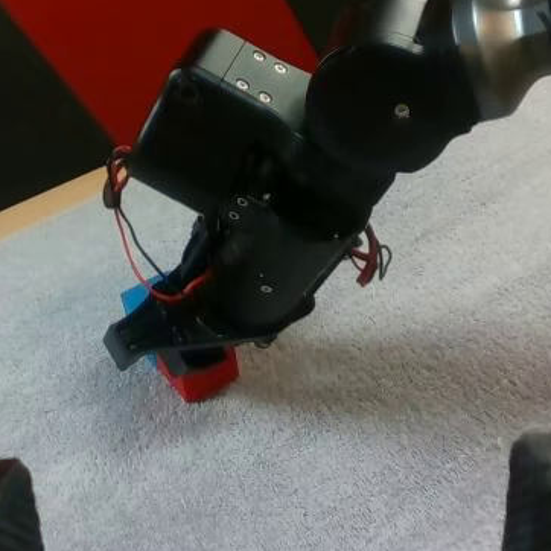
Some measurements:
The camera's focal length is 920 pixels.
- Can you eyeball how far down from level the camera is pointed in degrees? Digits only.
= 40
